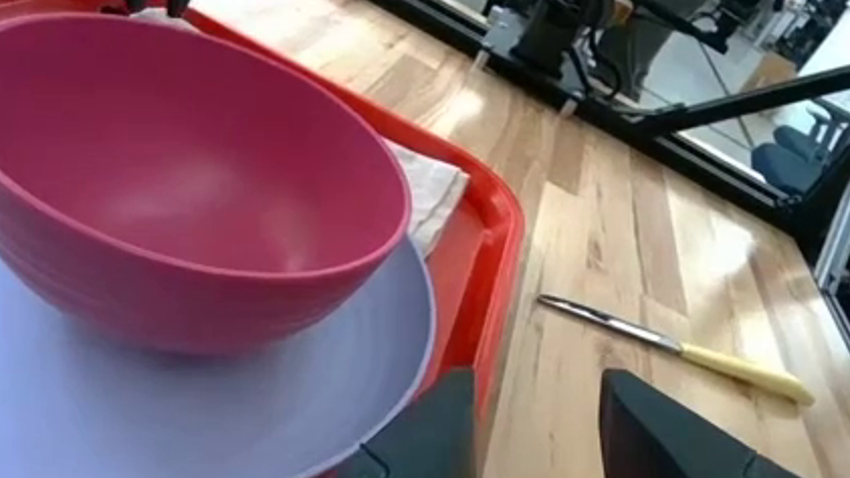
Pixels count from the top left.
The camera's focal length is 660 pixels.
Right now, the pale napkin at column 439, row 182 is 356 mm from the gripper tips.
